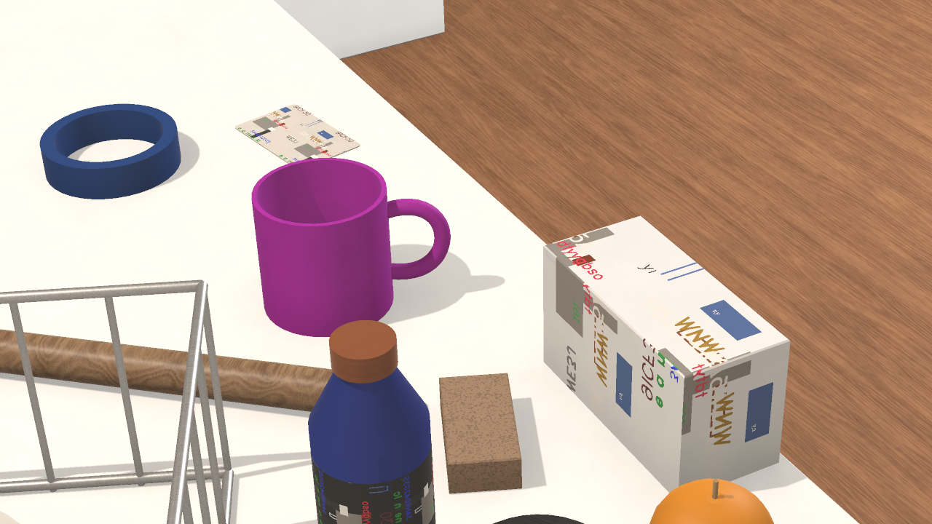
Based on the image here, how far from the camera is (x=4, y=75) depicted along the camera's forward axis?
130.1 cm

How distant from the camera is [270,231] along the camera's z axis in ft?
3.158

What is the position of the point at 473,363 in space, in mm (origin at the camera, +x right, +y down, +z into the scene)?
(4, 59, 964)

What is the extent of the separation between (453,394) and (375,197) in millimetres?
158

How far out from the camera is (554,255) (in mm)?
910

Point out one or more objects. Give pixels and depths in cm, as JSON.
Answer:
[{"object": "card", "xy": [296, 135], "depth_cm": 120.2}, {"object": "box", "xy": [664, 354], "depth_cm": 82.9}]

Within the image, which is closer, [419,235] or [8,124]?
[419,235]

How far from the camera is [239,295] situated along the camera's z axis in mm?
1031

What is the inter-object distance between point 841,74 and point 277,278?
195.1 cm

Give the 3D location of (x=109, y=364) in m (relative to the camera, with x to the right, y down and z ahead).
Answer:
(-0.202, 0.058, 0.938)

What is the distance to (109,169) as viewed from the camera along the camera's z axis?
44.22 inches

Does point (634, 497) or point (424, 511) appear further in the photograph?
point (634, 497)

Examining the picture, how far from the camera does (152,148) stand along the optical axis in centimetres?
114.3

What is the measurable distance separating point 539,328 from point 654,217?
1424 millimetres

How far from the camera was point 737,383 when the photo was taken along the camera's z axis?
83.3 cm

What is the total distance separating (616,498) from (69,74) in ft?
2.116

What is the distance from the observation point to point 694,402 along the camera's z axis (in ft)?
2.708

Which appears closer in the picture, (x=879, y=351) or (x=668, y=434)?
(x=668, y=434)
